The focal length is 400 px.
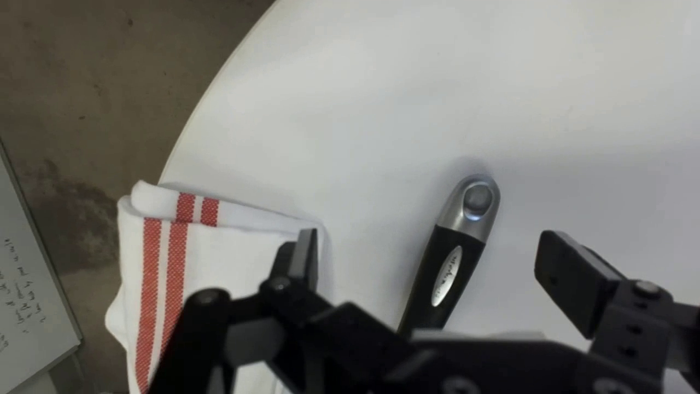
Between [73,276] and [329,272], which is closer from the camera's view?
[329,272]

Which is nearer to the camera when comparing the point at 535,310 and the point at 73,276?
the point at 535,310

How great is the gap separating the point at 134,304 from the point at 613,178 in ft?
0.930

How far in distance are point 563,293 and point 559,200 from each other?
96mm

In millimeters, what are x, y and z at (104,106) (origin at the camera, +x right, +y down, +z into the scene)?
(-756, -279, 1243)

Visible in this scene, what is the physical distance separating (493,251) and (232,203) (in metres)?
0.164

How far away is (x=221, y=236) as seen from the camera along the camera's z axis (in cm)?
23.7

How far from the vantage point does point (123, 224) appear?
236mm

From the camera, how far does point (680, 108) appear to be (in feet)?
0.649

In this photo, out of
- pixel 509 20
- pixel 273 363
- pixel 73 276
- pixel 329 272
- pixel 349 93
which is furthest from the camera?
pixel 73 276

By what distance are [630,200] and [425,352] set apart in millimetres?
190

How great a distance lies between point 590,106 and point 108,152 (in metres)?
1.413

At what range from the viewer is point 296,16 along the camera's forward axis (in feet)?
0.734

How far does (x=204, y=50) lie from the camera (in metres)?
1.112

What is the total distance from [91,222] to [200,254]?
55.76 inches

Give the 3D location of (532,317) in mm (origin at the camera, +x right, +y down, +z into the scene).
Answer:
(114, 75, 249)

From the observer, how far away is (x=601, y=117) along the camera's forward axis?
207 mm

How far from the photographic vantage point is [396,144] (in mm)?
234

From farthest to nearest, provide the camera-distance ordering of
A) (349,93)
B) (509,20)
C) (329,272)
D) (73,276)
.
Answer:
(73,276)
(329,272)
(349,93)
(509,20)

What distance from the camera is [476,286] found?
251 millimetres

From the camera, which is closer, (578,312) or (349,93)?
(578,312)

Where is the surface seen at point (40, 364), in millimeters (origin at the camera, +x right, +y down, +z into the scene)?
(-1090, 591, 1421)

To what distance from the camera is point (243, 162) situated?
25.9 cm
